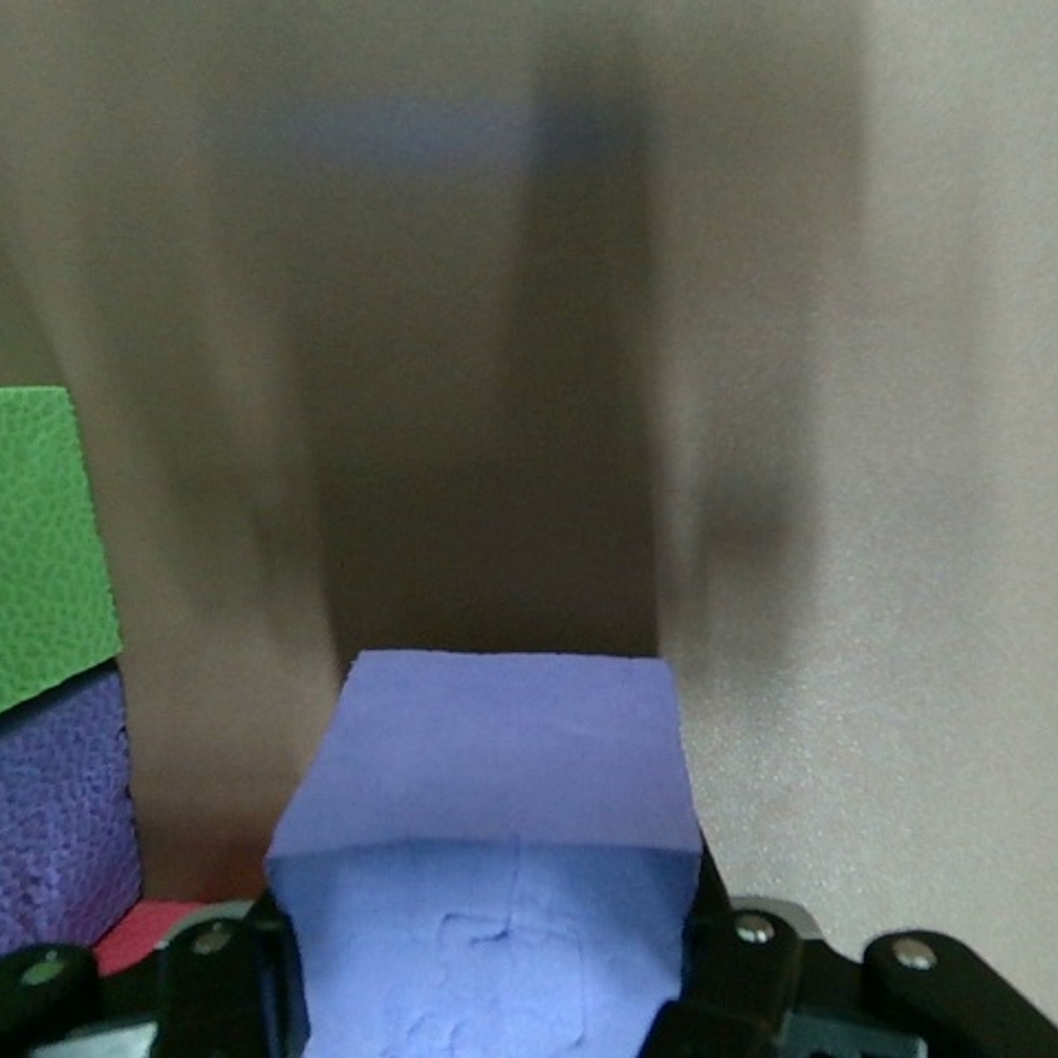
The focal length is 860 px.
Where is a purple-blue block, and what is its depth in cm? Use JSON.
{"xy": [486, 849], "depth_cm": 11.5}
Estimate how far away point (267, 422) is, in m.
0.18
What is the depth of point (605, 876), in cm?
11.6
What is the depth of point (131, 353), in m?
0.18
